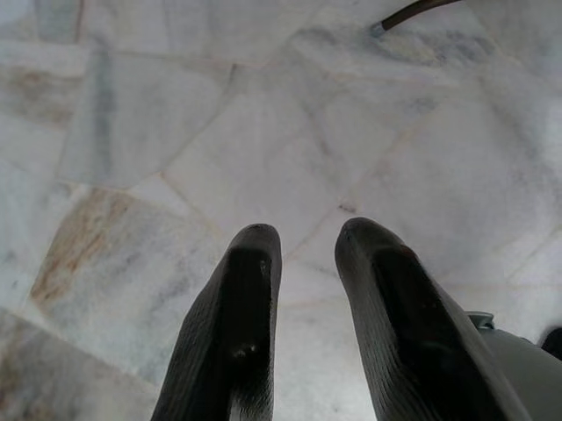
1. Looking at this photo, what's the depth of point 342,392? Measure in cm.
63.0 centimetres
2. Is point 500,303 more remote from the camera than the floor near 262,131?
no
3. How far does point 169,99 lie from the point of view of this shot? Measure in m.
0.801 metres
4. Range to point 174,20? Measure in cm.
83.2 centimetres
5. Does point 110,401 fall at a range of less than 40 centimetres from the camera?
no
